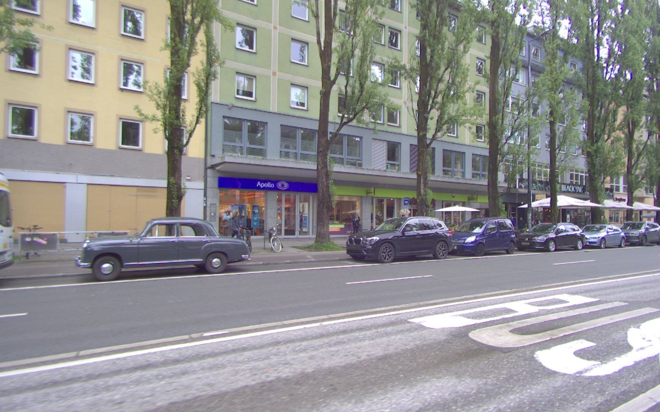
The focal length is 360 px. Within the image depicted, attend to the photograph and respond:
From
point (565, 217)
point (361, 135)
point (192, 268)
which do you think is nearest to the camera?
point (192, 268)

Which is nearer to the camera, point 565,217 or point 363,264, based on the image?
point 363,264

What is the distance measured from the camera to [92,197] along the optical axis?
1806cm

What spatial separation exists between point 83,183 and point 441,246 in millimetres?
17269

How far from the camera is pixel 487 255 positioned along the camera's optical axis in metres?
14.8

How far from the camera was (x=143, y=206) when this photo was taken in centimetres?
1919

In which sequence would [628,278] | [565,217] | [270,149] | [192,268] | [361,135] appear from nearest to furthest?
[628,278], [192,268], [270,149], [361,135], [565,217]

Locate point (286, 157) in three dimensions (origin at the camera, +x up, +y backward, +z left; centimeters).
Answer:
(278, -2146, 256)

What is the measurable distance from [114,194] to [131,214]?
128 centimetres

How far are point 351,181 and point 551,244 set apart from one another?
41.6 feet

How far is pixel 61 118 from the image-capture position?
17520 millimetres

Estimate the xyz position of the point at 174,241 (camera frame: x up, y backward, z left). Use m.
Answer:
(-0.91, -9.63, 4.15)

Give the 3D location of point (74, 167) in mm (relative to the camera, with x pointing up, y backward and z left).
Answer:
(1831, -17703, 12592)

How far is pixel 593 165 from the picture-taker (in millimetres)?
31910

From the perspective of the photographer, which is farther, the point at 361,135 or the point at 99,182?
the point at 361,135

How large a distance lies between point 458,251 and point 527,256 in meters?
2.88

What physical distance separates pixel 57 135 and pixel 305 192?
13.6m

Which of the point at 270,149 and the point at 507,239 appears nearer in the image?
the point at 507,239

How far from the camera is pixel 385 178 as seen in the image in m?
26.9

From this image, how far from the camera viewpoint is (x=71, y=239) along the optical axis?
690 inches

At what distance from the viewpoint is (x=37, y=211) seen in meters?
16.9

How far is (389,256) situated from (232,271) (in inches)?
226

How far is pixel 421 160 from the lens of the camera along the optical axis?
21614 millimetres
